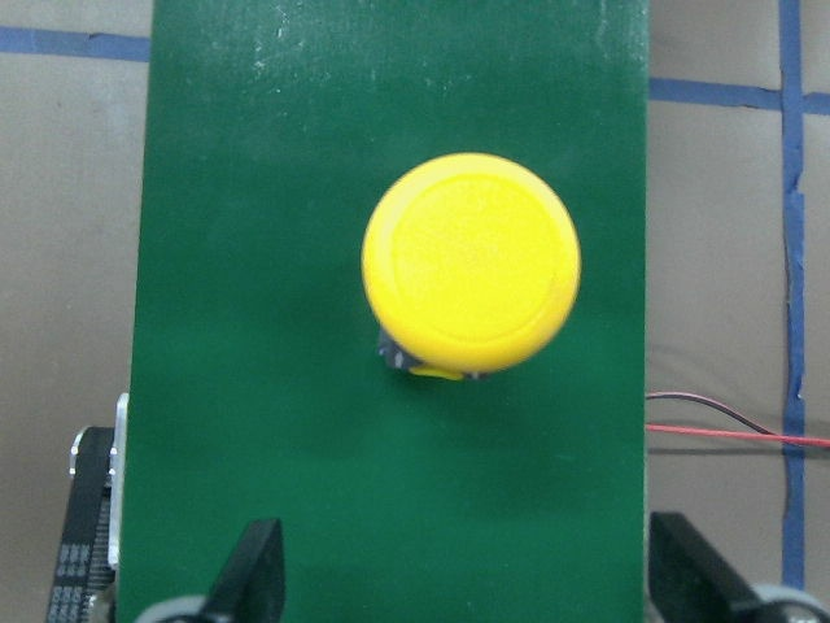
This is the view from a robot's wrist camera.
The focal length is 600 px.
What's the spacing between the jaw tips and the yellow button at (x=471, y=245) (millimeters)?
approximately 82 mm
